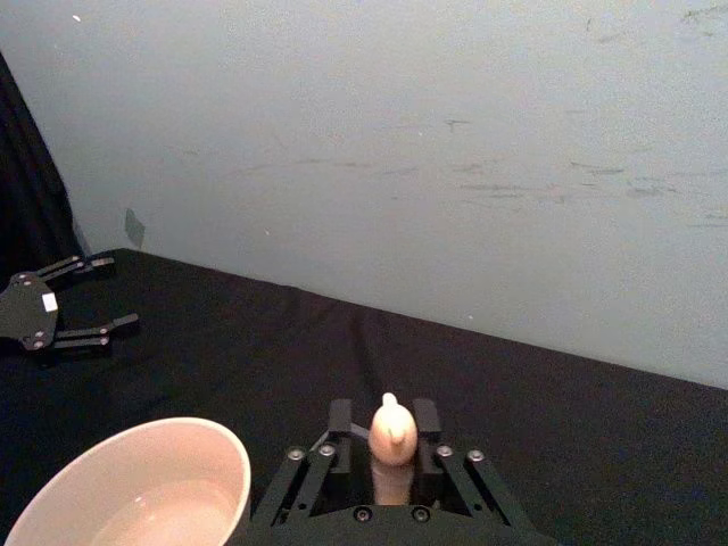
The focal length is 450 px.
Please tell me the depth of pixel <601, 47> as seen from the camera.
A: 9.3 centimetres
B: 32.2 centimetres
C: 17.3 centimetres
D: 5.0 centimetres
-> B
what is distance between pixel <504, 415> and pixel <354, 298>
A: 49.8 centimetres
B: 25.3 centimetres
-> B
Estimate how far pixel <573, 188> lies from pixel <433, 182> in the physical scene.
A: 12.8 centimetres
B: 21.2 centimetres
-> A
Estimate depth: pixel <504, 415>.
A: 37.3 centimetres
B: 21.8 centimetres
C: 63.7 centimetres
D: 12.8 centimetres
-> A
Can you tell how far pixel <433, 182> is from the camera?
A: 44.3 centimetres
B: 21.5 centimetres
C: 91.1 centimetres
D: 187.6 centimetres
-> A
